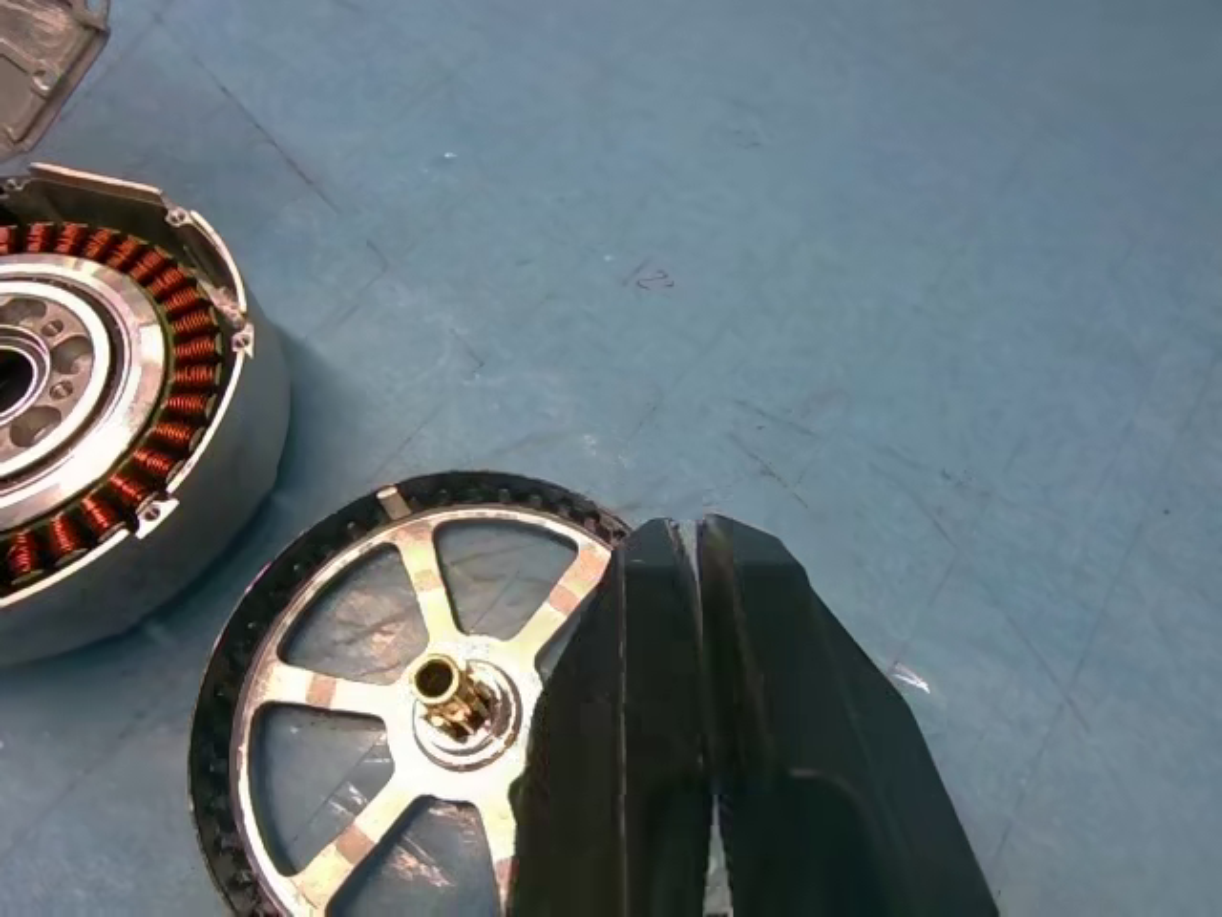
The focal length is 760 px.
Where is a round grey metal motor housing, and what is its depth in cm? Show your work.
Pixel: (142, 363)
Edge pixels: (144, 186), (144, 614)
Apparent size = 614 − 186 = 428 px
Physical size ≈ 8.6 cm
Depth = focal length × physical size / apparent size = 760 × 8.6 / 428 = 15.3 cm
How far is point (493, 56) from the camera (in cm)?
22.4
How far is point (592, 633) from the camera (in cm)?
7.4
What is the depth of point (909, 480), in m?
0.175
